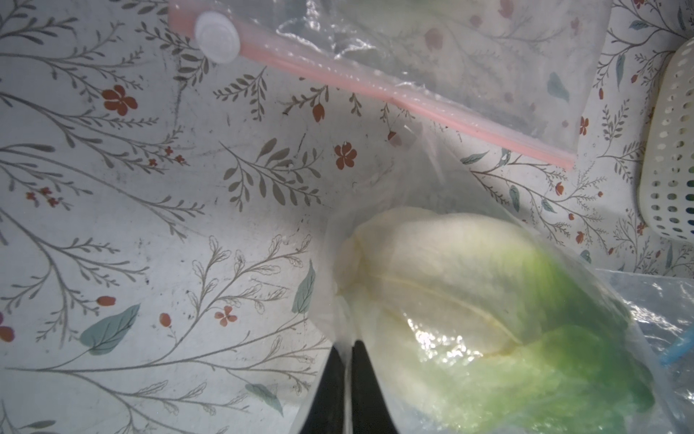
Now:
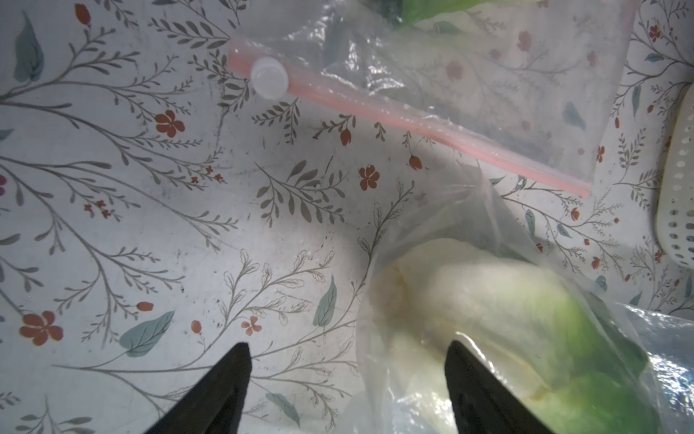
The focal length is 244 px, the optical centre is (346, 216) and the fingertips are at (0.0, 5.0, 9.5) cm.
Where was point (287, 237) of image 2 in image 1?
[259, 221]
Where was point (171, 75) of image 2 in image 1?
[117, 45]
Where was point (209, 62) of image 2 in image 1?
[160, 30]
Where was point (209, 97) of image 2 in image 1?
[164, 69]
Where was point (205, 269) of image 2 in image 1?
[171, 259]
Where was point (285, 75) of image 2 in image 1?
[235, 34]
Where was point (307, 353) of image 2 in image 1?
[287, 341]
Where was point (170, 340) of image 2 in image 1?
[136, 335]
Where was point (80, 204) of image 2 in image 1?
[21, 192]
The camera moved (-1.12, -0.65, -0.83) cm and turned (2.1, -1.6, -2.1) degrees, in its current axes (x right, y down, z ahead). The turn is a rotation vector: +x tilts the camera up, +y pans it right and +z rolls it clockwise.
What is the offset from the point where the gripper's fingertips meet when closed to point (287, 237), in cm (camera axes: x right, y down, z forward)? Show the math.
Match in image 1: (259, 221)
Lens distortion: small
Corrected for the turn = (259, 221) rotated by (-2.1, 1.6, 2.1) degrees = (266, 227)
Shift in x = 266 − 287 = -21 px
Pixels from centre = 266 − 346 = -80 px
Depth = (focal length × move right − pixels from centre × move ahead) ÷ shift = (244 × (-1.12) − (-80) × (-0.83)) ÷ (-21) = (-273.28 − 66.4) ÷ (-21) = -339.68 ÷ (-21) = 16.2 cm
Right of the camera = (x − centre x) × depth ÷ focal length = (287 − 346) × 16.2 ÷ 244 = -3.9 cm
Down from the camera = (y − centre y) × depth ÷ focal length = (237 − 216) × 16.2 ÷ 244 = 1.4 cm
From the fingertips = (right, down, depth) − fingertips = (-3.9, 1.4, 16.2) − (0.0, 5.0, 9.5) = (-3.9, -3.6, 6.7) cm
Between the fingers? no
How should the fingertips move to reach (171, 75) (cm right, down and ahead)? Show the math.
Match in image 1: (117, 45)
Lens distortion: small
Corrected for the turn = (117, 45) rotated by (-2.1, 1.6, 2.1) degrees = (141, 54)
Shift in x = 141 − 171 = -30 px
Pixels from centre = 141 − 346 = -205 px
Depth = (focal length × move right − pixels from centre × move ahead) ÷ shift = (244 × (-1.12) − (-205) × (-0.83)) ÷ (-30) = (-273.28 − 170.15) ÷ (-30) = -443.43 ÷ (-30) = 14.8 cm
Right of the camera ≈ -10.7 cm
Down from the camera ≈ -8.1 cm
From the fingertips = (right, down, depth) − fingertips = (-10.7, -8.1, 14.8) − (0.0, 5.0, 9.5) = (-10.7, -13.1, 5.3) cm
Between the fingers? no
